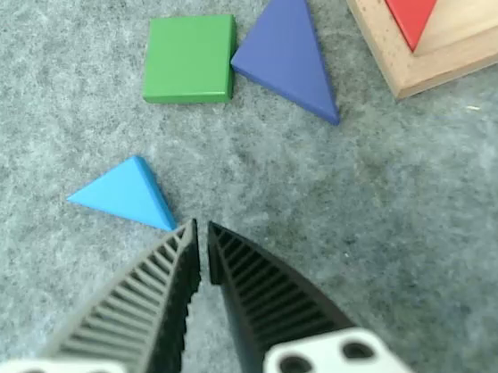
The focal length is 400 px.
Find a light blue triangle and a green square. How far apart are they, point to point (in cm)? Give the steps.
Light blue triangle: pixel (124, 193), depth ≈ 15.0 cm
Green square: pixel (187, 57), depth ≈ 16.1 cm
Difference in the image plane ≈ 5.8 cm
Depth difference = 16.1 - 15.0 = 1.1 cm
Straight-line distance = √(difference in the image plane² + depth difference²) = √(5.8² + 1.1²) = 5.9 cm
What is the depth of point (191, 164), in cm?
15.7
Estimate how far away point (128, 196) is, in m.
0.15
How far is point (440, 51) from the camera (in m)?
0.14
